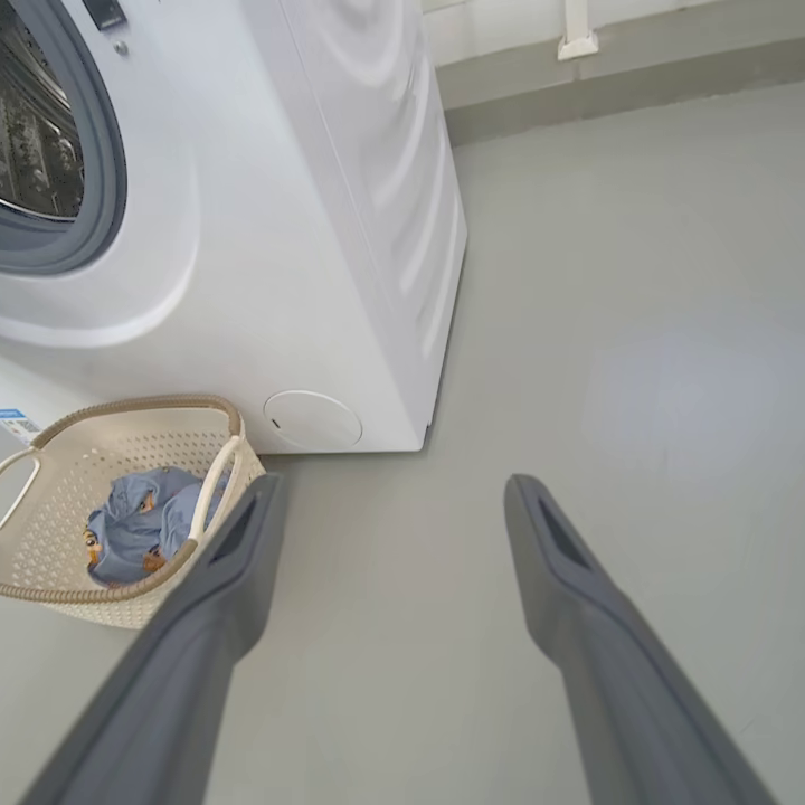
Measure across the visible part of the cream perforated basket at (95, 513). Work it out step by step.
Real size: about 23.7 cm
Endpoints: (30, 601), (185, 396)
Size in pixels = sqrt((185 - 30)^2 + (601 - 396)^2) = 257 px
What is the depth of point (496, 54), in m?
1.06
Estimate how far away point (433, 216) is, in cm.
63.7
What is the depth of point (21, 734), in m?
0.53
